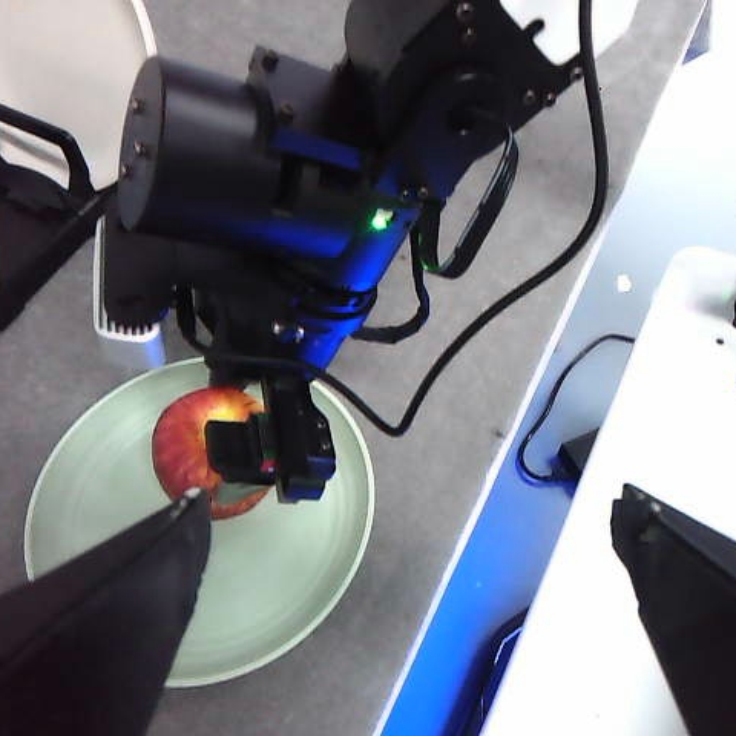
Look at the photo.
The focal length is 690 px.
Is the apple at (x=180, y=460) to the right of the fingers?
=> no
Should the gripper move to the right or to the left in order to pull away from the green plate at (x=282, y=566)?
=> right
